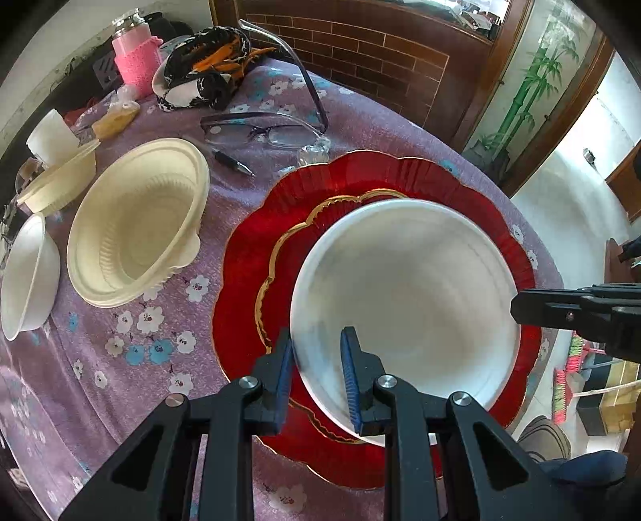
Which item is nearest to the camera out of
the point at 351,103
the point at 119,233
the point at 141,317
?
the point at 141,317

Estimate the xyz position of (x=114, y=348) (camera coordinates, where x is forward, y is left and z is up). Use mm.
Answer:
(148, 175, -68)

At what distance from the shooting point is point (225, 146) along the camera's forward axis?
0.22 m

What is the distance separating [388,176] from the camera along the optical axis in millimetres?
163

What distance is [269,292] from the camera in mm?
140

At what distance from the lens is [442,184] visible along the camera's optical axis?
15.9 cm

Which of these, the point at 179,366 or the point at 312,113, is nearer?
the point at 179,366

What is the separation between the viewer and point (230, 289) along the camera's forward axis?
126 millimetres

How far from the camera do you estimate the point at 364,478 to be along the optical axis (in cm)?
9.0

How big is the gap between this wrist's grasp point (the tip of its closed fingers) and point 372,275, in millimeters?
47

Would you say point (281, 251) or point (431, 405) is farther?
point (281, 251)

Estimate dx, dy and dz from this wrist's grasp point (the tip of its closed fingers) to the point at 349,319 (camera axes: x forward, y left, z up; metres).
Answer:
(0.005, -0.017, 0.007)

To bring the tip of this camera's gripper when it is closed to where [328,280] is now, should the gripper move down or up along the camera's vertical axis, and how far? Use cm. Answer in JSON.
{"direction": "up", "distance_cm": 2.9}

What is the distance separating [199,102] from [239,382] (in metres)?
0.33

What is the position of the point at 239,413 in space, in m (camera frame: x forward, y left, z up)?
(0.062, 0.024, -0.043)

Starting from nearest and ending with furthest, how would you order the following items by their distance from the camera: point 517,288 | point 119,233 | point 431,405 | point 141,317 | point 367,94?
point 431,405
point 517,288
point 141,317
point 119,233
point 367,94

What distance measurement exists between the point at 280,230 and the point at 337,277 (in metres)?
0.05

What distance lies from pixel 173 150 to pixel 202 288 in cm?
12.2

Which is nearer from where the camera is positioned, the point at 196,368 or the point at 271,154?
the point at 196,368

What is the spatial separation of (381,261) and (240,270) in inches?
3.26

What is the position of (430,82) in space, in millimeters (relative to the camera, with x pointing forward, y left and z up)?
(558, -357, 598)

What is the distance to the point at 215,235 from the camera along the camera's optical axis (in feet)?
0.60

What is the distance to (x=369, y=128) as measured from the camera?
21.7 cm

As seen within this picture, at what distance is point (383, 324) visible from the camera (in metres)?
0.14

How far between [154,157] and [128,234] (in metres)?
0.08

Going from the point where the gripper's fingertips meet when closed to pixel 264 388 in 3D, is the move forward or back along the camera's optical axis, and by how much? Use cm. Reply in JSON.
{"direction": "back", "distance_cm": 5.4}

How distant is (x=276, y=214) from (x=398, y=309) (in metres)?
0.10
